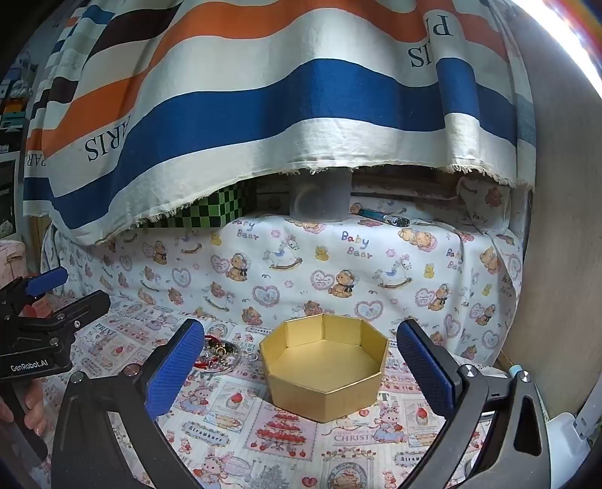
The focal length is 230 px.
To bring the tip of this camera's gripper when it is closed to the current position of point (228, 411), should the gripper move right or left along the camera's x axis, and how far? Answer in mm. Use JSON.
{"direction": "left", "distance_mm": 66}

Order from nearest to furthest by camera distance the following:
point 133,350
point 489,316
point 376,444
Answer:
point 376,444
point 133,350
point 489,316

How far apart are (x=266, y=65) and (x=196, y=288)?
306 millimetres

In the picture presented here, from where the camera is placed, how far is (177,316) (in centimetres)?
30.6

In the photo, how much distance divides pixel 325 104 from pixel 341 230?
134 millimetres

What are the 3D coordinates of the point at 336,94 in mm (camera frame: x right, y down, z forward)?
(31, -139, 166)

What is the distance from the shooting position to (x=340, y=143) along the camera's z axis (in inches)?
7.13

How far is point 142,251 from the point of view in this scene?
0.995 ft

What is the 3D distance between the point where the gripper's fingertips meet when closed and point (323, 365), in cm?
13.3

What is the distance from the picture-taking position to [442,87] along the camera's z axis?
0.152 metres

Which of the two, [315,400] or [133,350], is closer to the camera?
[315,400]

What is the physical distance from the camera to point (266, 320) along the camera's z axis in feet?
0.989

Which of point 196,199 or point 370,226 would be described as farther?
point 370,226

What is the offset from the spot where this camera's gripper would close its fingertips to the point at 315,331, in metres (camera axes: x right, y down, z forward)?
(0.016, 0.058, 0.140)

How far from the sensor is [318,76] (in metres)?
0.160

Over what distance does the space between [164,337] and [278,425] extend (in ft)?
0.646

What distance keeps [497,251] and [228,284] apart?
35.4 centimetres

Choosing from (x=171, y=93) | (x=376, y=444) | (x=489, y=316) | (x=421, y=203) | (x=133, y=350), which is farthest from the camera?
(x=421, y=203)

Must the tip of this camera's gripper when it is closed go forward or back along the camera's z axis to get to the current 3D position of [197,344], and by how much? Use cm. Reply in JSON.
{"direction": "back", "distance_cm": 3.6}

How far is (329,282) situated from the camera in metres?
0.274

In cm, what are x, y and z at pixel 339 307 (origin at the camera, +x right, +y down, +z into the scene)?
(4.8, 6.8, 28.2)

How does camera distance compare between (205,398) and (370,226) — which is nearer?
(205,398)

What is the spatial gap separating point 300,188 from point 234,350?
208 millimetres

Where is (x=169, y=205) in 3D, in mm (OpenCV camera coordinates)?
(-125, -45, 190)

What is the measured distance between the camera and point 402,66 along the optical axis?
7.81 inches

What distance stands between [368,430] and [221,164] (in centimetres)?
28.5

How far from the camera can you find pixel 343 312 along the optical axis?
28.3 centimetres
